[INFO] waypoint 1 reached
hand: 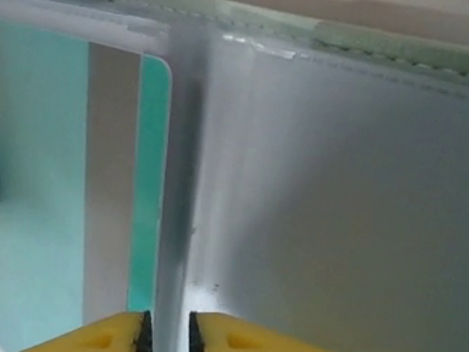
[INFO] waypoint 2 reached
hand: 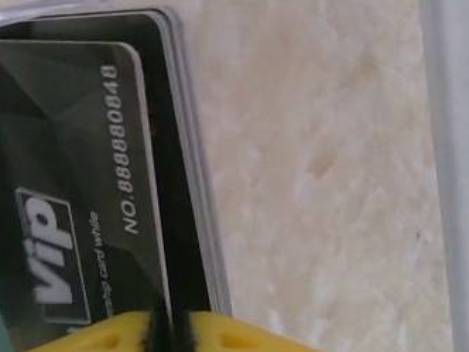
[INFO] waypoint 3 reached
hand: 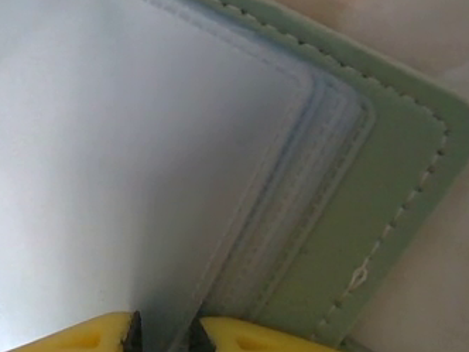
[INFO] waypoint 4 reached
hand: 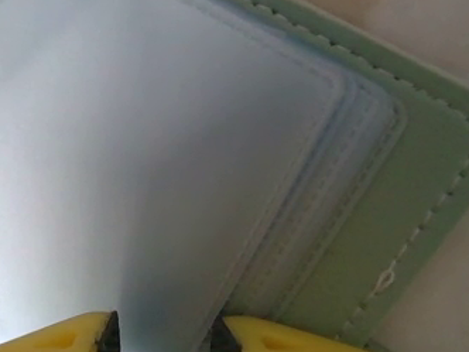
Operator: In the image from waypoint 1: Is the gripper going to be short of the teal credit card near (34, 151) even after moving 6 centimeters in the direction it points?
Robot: No.
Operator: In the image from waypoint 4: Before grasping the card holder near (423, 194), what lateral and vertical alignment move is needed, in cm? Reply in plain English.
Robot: Jog 3.5 centimeters to the right and 3.1 centimeters up.
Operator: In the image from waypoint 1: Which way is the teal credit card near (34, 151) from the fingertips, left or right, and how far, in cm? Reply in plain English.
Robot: It comes to 3.0 centimeters to the left.
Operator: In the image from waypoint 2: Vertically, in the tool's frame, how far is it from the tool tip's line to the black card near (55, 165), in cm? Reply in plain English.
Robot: Approximately 2.4 centimeters up.
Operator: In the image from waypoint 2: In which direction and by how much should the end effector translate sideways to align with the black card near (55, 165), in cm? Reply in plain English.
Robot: Should be 2.0 centimeters to the left.
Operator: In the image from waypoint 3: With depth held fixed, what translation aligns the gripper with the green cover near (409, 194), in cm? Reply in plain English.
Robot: Needs 3.3 centimeters to the right and 3.1 centimeters up to point at the green cover near (409, 194).
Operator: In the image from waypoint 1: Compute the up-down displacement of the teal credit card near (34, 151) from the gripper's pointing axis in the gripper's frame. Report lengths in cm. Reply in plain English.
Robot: Target offset 1.4 centimeters up.
